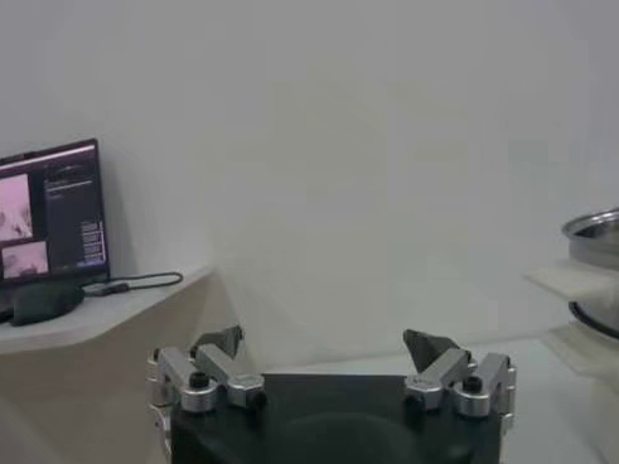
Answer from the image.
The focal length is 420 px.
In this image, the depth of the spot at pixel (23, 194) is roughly seventy-nine centimetres.
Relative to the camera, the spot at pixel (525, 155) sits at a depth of sixty-five centimetres.
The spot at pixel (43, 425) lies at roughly eighty-six centimetres from the camera.
